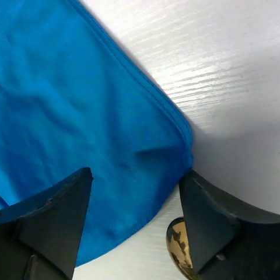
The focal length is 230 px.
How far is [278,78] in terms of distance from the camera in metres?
0.11

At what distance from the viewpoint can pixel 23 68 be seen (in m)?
0.20

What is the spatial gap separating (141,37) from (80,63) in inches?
2.07

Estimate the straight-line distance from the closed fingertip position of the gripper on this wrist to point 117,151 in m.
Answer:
0.03

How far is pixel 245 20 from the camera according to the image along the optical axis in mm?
113

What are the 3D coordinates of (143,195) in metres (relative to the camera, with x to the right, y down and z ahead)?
(0.003, 0.041, 0.169)

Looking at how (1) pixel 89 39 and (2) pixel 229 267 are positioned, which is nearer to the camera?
(2) pixel 229 267

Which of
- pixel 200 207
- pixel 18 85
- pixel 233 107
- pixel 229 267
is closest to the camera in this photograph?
pixel 229 267

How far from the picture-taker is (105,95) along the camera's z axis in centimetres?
16.6

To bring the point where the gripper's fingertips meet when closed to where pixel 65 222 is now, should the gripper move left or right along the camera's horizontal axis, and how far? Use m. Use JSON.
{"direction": "left", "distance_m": 0.030}

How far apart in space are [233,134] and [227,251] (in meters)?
0.08

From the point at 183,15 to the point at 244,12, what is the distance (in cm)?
3.2

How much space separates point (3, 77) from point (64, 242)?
0.602 ft

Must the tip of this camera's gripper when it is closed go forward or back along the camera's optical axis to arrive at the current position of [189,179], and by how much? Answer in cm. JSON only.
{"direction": "back", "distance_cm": 2.6}

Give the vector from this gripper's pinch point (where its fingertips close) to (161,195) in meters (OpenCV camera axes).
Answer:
(0.019, 0.019, 0.013)

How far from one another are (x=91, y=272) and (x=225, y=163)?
0.596 ft

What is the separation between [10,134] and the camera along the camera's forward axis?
0.765 feet

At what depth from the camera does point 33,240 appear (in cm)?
7.3

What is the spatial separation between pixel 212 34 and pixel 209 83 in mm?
26

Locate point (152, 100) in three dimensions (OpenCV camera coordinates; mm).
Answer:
(8, -25, 148)

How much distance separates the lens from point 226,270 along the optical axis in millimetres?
71

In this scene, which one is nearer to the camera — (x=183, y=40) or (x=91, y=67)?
(x=183, y=40)

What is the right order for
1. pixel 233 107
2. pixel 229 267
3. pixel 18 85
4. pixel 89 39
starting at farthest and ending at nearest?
pixel 18 85, pixel 89 39, pixel 233 107, pixel 229 267

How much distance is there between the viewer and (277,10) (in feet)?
0.35

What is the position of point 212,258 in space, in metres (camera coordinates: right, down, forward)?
(0.026, 0.043, 0.083)

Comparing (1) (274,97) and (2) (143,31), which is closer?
(1) (274,97)

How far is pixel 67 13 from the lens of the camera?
0.17 metres
